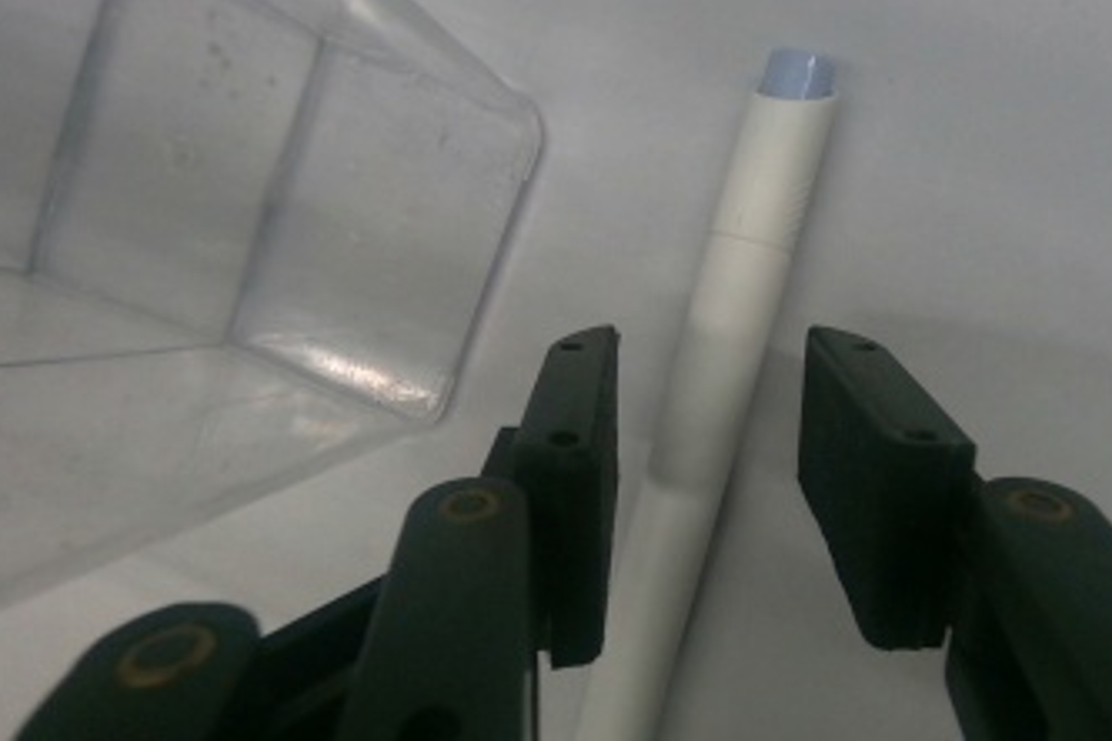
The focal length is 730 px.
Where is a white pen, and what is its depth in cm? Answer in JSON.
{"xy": [746, 275], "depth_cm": 10.6}
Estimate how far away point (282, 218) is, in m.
0.127
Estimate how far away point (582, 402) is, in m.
0.073
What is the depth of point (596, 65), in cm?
11.8
